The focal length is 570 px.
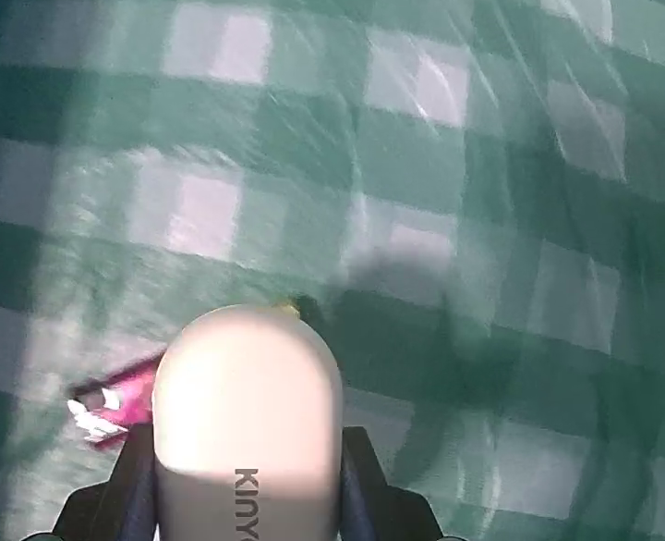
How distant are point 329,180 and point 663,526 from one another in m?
0.201

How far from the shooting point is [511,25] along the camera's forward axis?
20.5 cm

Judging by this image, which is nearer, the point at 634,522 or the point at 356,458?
the point at 356,458

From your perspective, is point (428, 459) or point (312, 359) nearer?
point (312, 359)

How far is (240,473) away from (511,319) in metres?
0.133

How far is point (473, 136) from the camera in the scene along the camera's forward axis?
0.203 metres

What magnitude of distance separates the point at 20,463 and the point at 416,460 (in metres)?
0.154

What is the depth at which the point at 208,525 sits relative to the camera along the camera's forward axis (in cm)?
9.8

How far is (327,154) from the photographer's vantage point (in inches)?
7.93

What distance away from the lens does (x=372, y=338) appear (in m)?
0.199

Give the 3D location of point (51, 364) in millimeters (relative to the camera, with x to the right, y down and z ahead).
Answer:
(-105, 35, 194)

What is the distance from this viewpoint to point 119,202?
7.80 inches

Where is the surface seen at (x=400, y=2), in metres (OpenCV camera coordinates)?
(0.029, -0.104, 0.204)

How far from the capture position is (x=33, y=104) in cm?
19.9

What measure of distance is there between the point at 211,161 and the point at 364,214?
58 mm

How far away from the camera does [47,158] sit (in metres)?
0.198

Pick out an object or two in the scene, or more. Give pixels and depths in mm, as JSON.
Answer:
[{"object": "green checked tablecloth", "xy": [549, 164], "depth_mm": 203}, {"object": "white oblong KINYO case", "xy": [242, 470], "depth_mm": 96}]
